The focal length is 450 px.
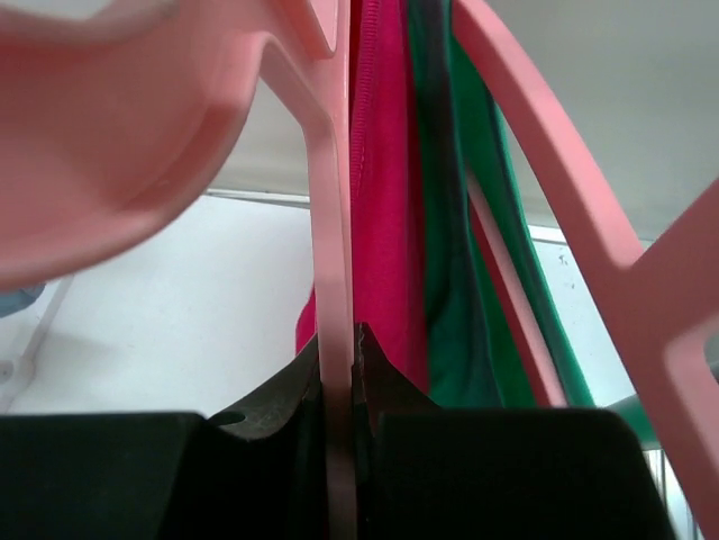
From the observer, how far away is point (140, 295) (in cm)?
68.8

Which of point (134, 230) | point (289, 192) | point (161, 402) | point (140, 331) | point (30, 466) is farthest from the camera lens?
point (289, 192)

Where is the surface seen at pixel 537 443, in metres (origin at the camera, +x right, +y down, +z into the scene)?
(0.013, 0.012, 0.032)

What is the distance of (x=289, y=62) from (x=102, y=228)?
50 mm

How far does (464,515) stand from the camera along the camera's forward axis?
2.9 centimetres

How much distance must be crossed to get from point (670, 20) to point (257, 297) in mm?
557

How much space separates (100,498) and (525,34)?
446 mm

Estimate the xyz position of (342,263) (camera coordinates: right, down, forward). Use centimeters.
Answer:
(-0.5, -0.2, 10.3)

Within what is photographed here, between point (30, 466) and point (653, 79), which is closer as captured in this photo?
point (30, 466)

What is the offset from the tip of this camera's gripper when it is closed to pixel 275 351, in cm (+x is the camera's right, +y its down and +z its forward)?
(-11.5, 9.0, 47.1)

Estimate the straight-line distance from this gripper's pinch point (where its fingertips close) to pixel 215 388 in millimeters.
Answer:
518

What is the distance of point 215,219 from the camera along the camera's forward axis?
73.1cm

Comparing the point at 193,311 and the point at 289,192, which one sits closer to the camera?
the point at 193,311

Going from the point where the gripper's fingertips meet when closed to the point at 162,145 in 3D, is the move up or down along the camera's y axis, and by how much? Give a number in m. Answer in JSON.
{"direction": "up", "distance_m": 0.038}

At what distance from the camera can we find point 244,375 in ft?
2.004

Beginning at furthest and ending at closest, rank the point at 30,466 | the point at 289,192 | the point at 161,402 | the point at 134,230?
the point at 289,192, the point at 161,402, the point at 134,230, the point at 30,466

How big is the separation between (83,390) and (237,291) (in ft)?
0.848

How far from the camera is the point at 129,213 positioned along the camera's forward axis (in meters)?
0.060

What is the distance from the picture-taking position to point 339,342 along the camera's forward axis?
10.4 cm

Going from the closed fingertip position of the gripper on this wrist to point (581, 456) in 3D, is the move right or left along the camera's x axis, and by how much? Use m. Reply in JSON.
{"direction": "right", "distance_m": 0.021}

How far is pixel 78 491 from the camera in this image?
0.031 metres

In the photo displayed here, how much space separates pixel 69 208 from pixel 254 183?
0.715 metres

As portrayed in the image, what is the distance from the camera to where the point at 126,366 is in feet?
2.099

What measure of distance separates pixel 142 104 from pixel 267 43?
0.096 feet

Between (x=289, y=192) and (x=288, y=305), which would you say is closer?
(x=288, y=305)

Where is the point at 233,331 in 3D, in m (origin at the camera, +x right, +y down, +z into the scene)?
(-0.186, 0.084, 0.641)

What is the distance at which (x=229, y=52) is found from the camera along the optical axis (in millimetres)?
70
